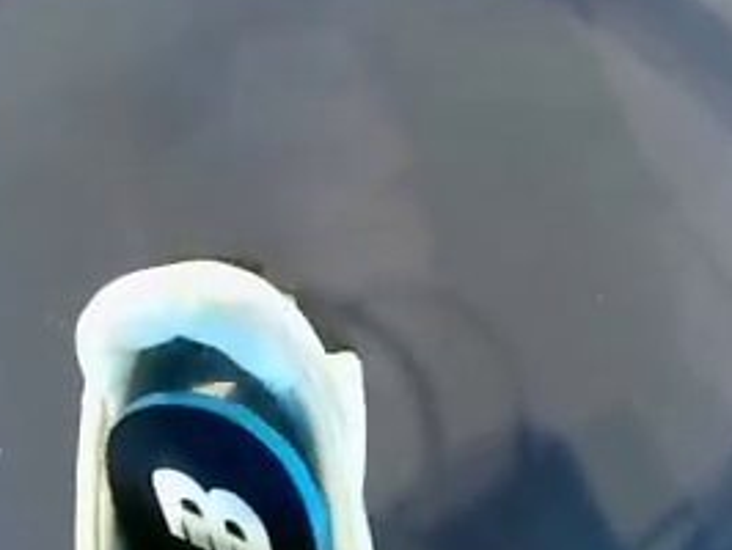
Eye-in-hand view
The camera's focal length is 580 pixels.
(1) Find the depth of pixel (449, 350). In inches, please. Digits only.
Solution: 9.3
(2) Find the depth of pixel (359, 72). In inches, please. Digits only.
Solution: 10.9
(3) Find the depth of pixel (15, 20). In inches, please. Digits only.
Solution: 10.8
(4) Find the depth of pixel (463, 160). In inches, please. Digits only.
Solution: 10.4
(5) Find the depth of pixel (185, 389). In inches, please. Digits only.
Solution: 4.8
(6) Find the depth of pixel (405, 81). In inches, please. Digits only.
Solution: 10.9
